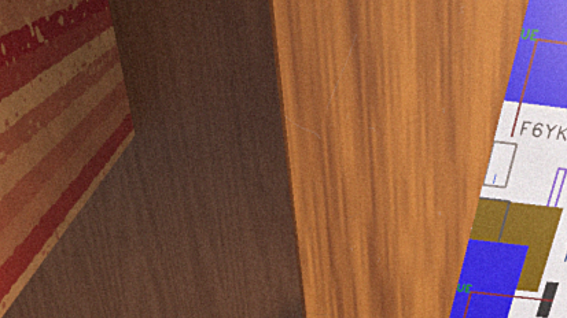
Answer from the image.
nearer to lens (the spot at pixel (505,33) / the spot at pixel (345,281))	spot at pixel (505,33)
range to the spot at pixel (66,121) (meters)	0.882
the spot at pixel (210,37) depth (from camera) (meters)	1.108
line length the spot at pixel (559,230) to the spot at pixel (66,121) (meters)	0.716
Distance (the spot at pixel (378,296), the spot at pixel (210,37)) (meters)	0.849
